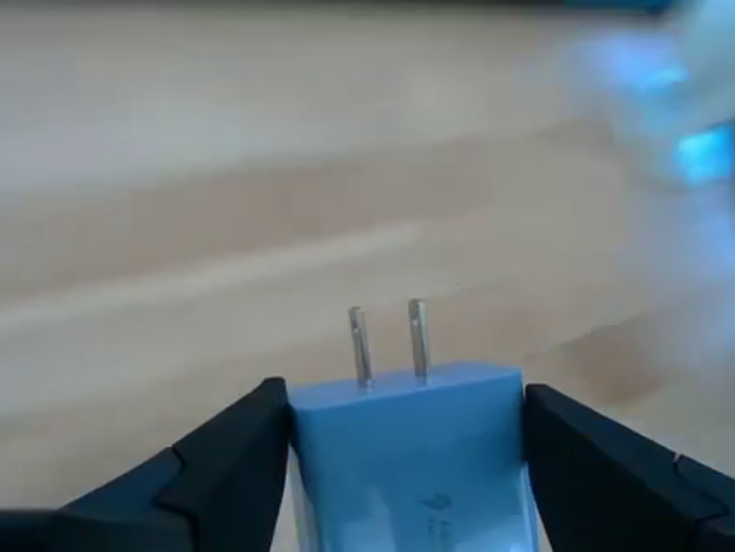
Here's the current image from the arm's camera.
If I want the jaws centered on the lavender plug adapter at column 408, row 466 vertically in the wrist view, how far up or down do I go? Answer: Nudge it 0.004 m down.
